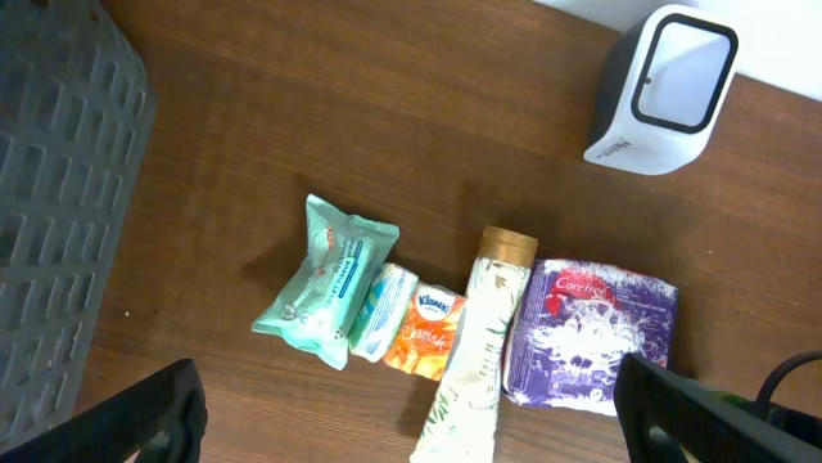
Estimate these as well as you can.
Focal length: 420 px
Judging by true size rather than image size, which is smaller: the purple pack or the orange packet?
the orange packet
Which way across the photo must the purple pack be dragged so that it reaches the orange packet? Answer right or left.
left
